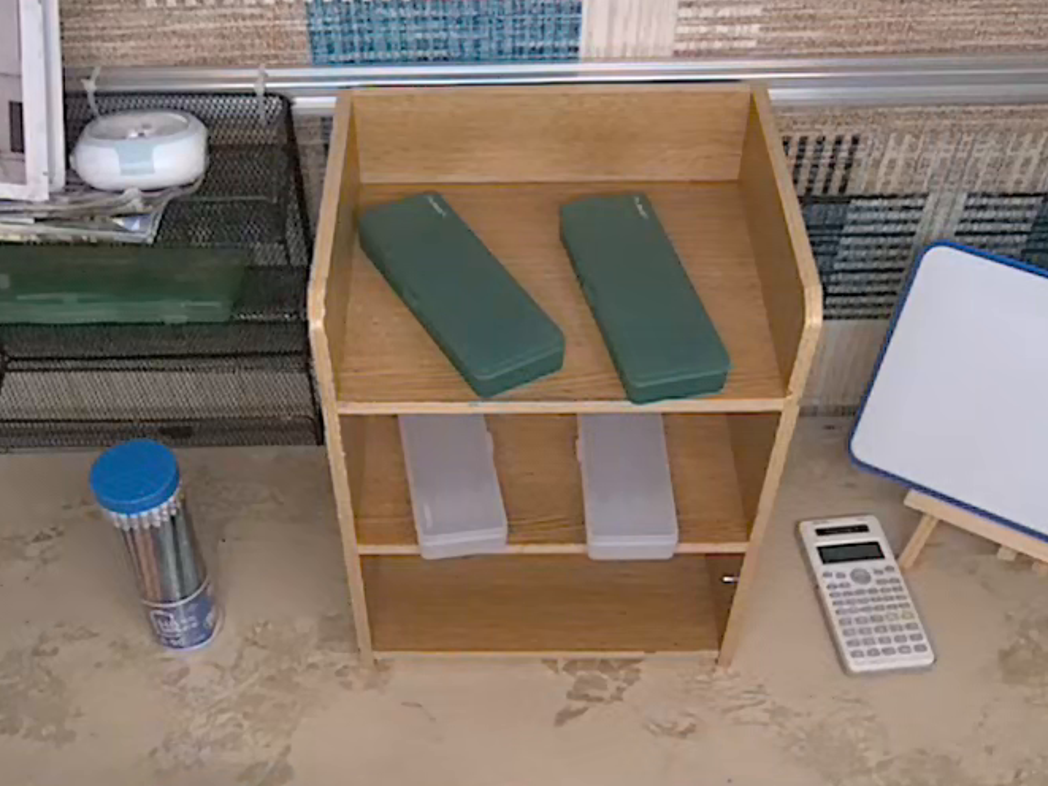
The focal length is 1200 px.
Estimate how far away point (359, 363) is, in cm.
83.0
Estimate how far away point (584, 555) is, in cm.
91.0
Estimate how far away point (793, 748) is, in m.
1.005
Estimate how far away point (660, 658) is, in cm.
104.7
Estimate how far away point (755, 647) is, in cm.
105.3
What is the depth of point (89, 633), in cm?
108.0
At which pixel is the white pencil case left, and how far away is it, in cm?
(455, 488), 93.3 cm
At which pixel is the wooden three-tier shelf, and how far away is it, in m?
(541, 338), 0.818 m
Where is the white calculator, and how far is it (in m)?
(866, 599), 1.076 m
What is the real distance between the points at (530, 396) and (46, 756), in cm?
52.3
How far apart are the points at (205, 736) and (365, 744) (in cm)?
13.6
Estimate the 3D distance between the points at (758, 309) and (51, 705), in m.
0.672
